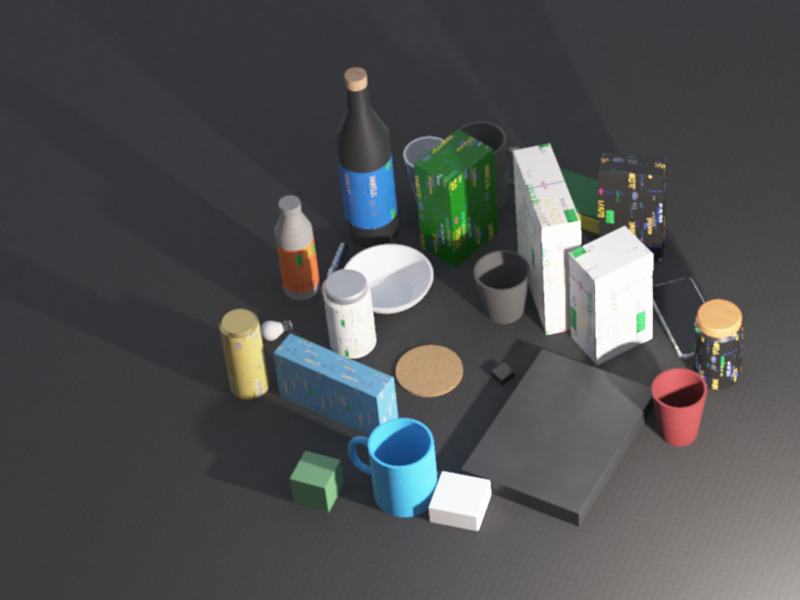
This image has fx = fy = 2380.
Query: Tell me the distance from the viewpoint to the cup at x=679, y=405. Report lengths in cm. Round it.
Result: 319
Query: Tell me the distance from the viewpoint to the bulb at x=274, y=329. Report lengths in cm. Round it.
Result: 334
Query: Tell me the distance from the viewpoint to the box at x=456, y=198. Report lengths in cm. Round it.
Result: 334
